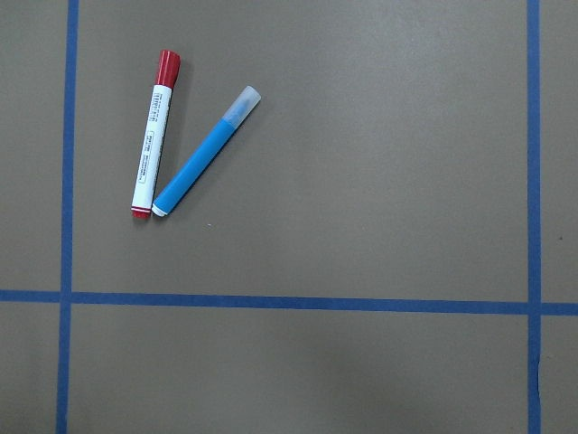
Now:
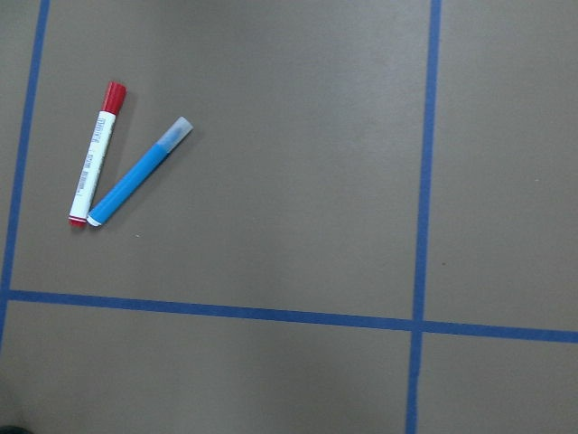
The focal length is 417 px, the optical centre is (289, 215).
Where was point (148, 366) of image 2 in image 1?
[233, 368]
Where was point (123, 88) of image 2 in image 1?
[177, 57]
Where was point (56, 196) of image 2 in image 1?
[113, 185]
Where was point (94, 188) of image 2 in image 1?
[156, 173]
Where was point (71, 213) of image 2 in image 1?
[134, 204]
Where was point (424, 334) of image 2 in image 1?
[542, 317]
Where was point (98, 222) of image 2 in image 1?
[164, 212]
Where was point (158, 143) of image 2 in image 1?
[224, 118]
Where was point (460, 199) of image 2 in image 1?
[575, 163]
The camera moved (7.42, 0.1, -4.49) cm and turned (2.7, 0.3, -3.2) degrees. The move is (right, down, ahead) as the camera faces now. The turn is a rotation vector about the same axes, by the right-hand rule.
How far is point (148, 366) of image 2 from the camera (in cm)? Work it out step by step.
Match in image 1: (233, 368)
Lens distortion: small
With the camera's turn undone = (233, 368) rotated by (-2.7, -0.3, 3.2) degrees = (221, 387)
Shift in x = 221 - 148 = 73 px
Pixels from centre = 221 - 289 = -68 px
Depth = (focal length * move right - pixels from centre * move ahead) / shift = (417 * 7.42 - (-68) * (-4.49)) / 73 = (3094.14 - 305.32) / 73 = 2788.82 / 73 = 38.2 cm
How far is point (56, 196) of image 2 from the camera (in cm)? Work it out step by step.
Match in image 1: (113, 185)
Lens distortion: small
With the camera's turn undone = (113, 185) rotated by (-2.7, -0.3, 3.2) degrees = (112, 195)
Shift in x = 112 - 56 = 56 px
Pixels from centre = 112 - 289 = -177 px
Depth = (focal length * move right - pixels from centre * move ahead) / shift = (417 * 7.42 - (-177) * (-4.49)) / 56 = (3094.14 - 794.73) / 56 = 2299.41 / 56 = 41.1 cm
